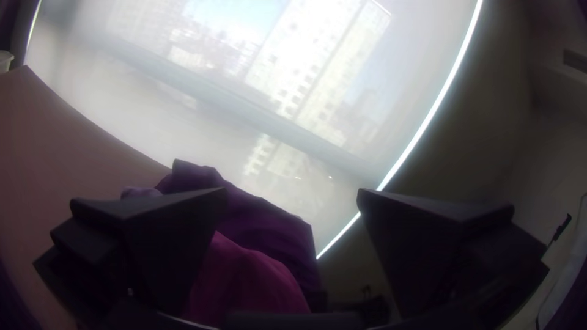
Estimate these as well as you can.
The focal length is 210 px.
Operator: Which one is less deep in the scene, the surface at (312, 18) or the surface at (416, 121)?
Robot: the surface at (312, 18)
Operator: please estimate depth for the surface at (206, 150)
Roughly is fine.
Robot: 628 millimeters
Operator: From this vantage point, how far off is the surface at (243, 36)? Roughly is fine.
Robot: 528 millimeters
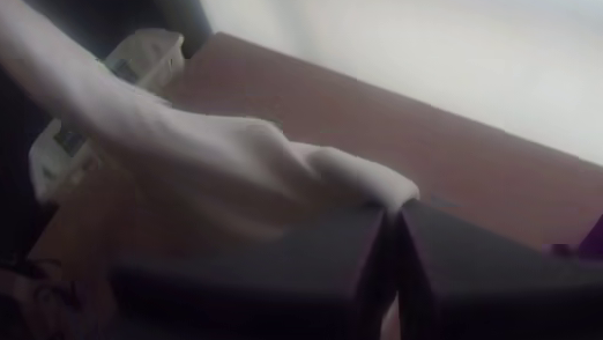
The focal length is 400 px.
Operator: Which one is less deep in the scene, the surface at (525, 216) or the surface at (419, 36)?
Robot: the surface at (525, 216)
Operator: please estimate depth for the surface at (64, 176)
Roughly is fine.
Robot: 858 millimeters
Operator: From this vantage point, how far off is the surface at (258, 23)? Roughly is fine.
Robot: 1093 millimeters
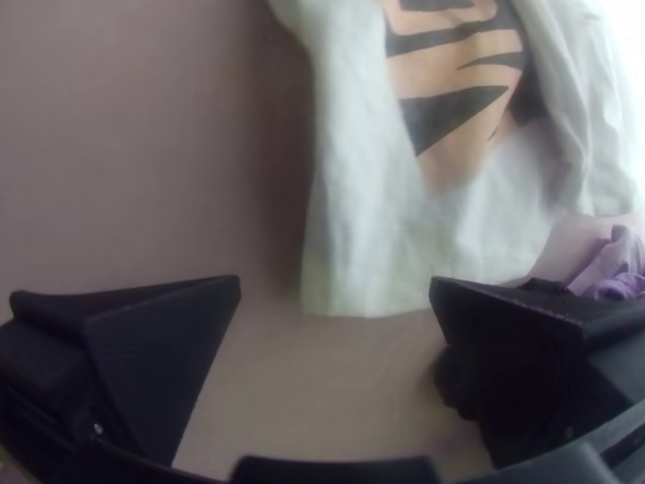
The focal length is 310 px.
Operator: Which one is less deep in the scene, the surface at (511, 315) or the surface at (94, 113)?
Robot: the surface at (511, 315)
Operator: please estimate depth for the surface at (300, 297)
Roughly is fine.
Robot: 173 millimeters
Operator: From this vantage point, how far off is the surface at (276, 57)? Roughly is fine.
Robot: 145 millimeters
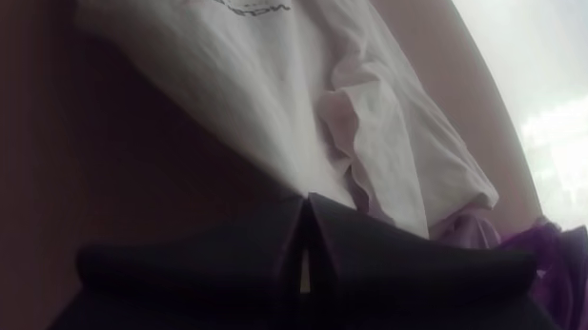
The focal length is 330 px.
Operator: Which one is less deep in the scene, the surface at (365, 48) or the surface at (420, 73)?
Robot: the surface at (365, 48)
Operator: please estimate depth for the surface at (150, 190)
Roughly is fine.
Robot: 248 millimeters
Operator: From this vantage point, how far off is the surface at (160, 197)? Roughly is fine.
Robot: 249 millimeters
